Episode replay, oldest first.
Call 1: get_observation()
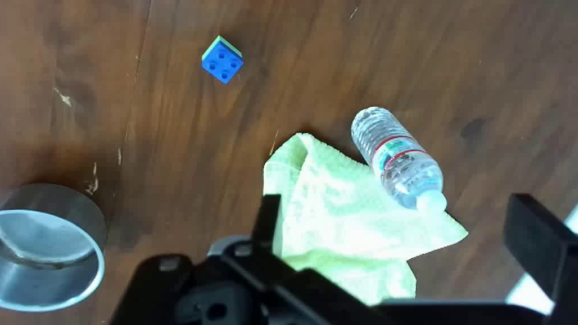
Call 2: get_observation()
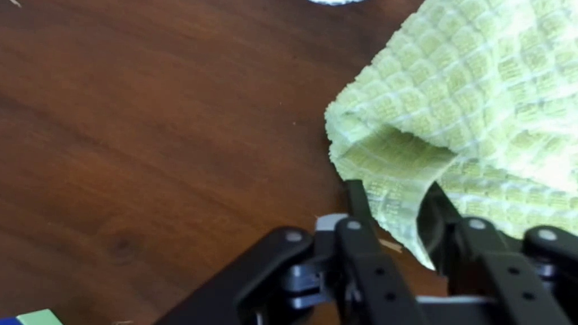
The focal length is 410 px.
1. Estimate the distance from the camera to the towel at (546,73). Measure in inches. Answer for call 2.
5.9
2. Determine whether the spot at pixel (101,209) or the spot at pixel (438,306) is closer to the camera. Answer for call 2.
spot at pixel (438,306)
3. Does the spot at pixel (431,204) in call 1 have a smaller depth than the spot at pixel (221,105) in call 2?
Nope
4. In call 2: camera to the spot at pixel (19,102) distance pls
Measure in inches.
7.5
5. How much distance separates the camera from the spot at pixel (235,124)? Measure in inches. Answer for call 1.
21.3
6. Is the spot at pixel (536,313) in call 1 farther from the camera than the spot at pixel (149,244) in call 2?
Nope
